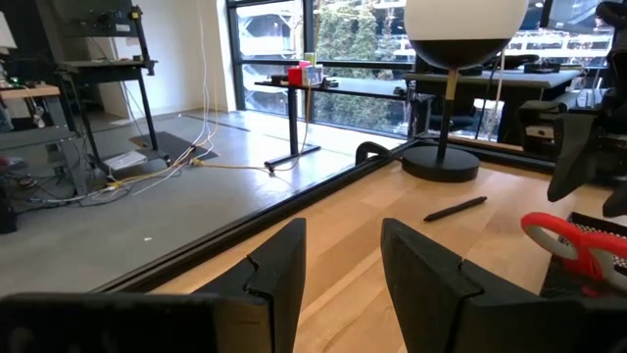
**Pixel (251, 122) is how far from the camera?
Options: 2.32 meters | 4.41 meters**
4.41 meters

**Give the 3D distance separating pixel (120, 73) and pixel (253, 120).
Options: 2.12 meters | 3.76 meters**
2.12 meters

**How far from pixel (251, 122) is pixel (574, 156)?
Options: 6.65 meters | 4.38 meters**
4.38 meters

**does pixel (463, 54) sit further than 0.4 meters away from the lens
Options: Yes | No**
Yes

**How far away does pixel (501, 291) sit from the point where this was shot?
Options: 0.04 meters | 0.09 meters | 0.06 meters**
0.06 meters

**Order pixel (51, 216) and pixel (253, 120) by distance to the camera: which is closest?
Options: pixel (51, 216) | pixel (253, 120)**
pixel (51, 216)

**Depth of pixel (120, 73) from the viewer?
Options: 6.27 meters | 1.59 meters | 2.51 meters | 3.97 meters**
2.51 meters

